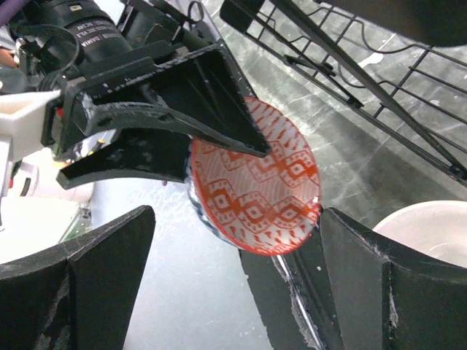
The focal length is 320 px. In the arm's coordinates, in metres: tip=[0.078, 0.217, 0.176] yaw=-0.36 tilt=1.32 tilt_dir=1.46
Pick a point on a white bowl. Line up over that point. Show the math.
White bowl: pixel (460, 236)
Going straight down, the gripper lands at: (386, 244)
Offset right in the image ≈ 0.065 m
Offset up in the image ≈ -0.006 m (measured parallel to the ground, though from here the point appears above the landing spot)
Image right, in the arm's axes = (cos(yaw), sin(yaw)) = (cos(-0.36), sin(-0.36)) = (0.936, -0.352)
Image up, in the arm's axes = (-sin(yaw), cos(yaw)) = (0.352, 0.936)
Move = offset right × image right + offset up × image up = 0.065 × (0.936, -0.352) + (-0.006) × (0.352, 0.936) = (0.059, -0.028) m
Target = tip + move = (0.078, 0.217) + (0.059, -0.028) = (0.137, 0.189) m
Length of the move = √(0.059² + (-0.028)²) = 0.065 m
Lined up before moving (within 0.02 m)? 0.065 ≥ 0.02, so no
